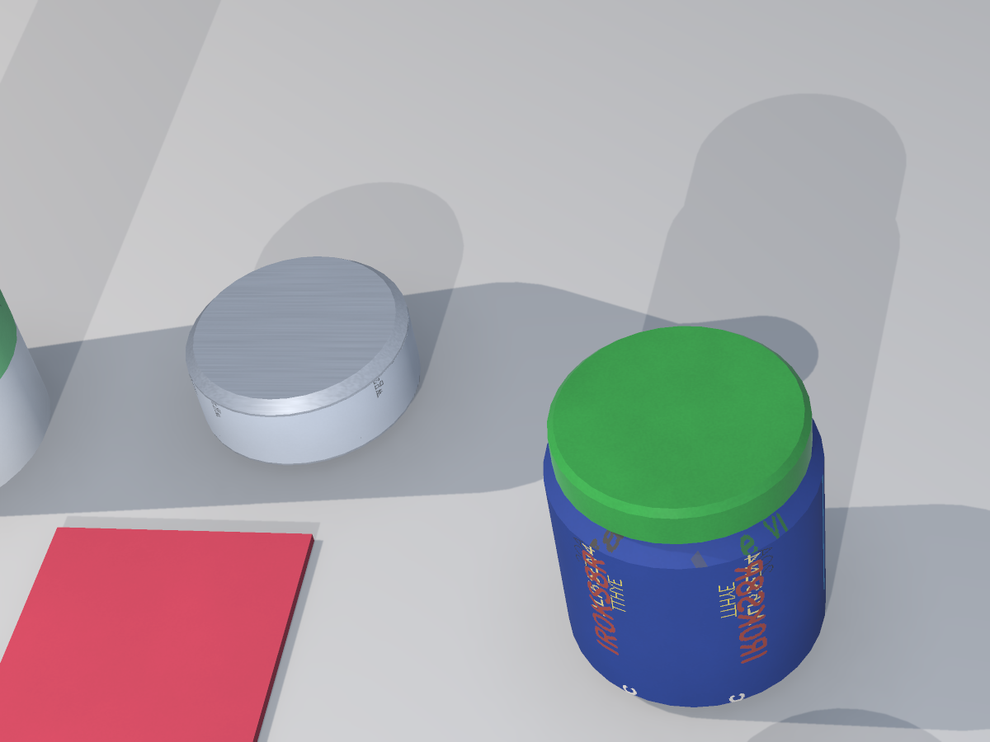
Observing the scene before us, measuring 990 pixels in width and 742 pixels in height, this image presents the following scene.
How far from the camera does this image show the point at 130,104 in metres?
0.820

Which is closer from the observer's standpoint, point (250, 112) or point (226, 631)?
point (226, 631)

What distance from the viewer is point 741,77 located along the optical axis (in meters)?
0.766

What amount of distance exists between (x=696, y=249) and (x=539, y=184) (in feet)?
0.270

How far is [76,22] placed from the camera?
88.1cm

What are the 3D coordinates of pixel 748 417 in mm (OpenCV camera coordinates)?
(73, 13, 491)

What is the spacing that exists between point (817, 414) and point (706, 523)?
0.515 feet

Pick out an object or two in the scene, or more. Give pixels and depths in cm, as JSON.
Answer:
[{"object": "jar", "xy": [688, 514], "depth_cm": 47.1}]

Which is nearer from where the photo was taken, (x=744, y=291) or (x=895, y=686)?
(x=895, y=686)

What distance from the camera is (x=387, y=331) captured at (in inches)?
24.72

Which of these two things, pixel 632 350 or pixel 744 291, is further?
pixel 744 291

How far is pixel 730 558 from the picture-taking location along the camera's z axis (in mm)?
481

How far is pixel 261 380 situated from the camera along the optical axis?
61.9 centimetres

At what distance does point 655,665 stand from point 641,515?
6.7cm

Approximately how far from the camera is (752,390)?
49.9cm

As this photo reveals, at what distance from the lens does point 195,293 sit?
714 millimetres

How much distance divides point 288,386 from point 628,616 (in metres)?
0.171

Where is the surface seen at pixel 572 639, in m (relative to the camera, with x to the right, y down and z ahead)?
(0.026, 0.088, 0.561)
